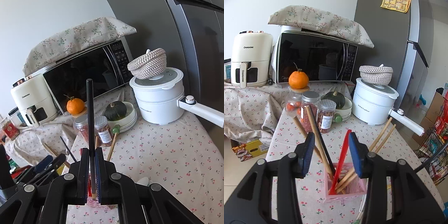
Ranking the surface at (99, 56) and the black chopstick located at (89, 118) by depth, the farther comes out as the surface at (99, 56).
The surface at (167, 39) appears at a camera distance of 0.519 m.
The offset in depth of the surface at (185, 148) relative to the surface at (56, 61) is -0.141 m.
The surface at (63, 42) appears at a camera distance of 0.503 m.
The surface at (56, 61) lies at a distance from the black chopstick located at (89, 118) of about 0.518 m.
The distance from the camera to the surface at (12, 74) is 0.728 m.
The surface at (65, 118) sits 0.693 m from the camera.
